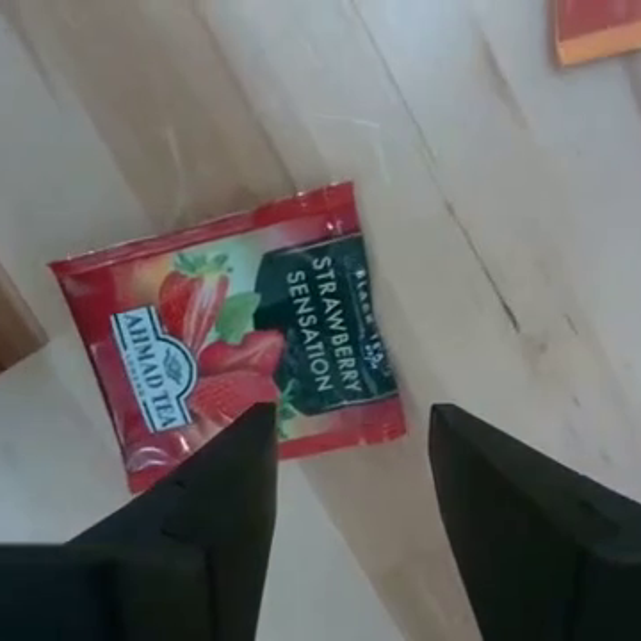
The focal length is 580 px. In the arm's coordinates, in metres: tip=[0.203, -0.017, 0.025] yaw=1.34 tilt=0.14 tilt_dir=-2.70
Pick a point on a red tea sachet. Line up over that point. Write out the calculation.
Red tea sachet: pixel (230, 330)
Where the gripper would land: (359, 363)
Offset right in the image ≈ -0.032 m
Offset up in the image ≈ 0.008 m
Image right, in the arm's axes = (cos(yaw), sin(yaw)) = (cos(1.34), sin(1.34)) = (0.229, 0.973)
Image up, in the arm's axes = (-sin(yaw), cos(yaw)) = (-0.973, 0.229)
Move = offset right * image right + offset up * image up = -0.032 * (0.229, 0.973) + 0.008 * (-0.973, 0.229) = (-0.015, -0.029) m
Target = tip + move = (0.203, -0.017) + (-0.015, -0.029) = (0.188, -0.046) m
Distance to move = sqrt((-0.015)^2 + (-0.029)^2) = 0.033 m
Lined up already (within 0.02 m)? 0.033 >= 0.02, so no
